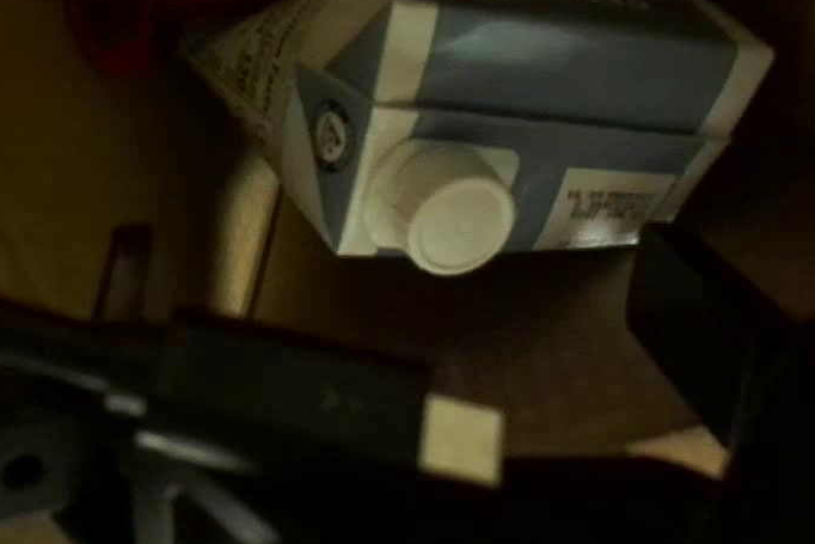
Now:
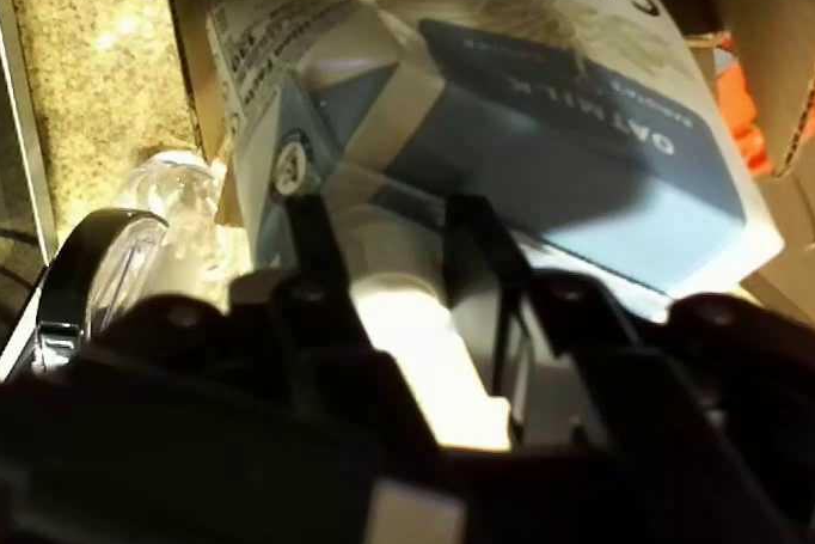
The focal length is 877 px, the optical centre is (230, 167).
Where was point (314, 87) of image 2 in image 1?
moved
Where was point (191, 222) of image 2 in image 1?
out of view
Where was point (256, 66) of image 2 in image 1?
moved
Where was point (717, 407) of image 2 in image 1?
on the gripper
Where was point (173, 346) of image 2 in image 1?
on the gripper
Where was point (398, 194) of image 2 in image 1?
moved
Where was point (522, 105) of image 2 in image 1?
moved
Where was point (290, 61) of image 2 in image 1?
moved
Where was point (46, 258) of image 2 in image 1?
out of view
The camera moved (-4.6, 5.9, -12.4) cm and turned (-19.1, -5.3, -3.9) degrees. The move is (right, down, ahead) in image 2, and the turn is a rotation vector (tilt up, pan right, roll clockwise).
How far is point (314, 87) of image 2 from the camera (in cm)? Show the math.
Same point in image 1: it moved, so can't triangulate
Depth ≈ 17.3 cm
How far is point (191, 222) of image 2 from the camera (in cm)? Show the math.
Same point in image 1: out of view, so can't triangulate
Depth ≈ 73.4 cm
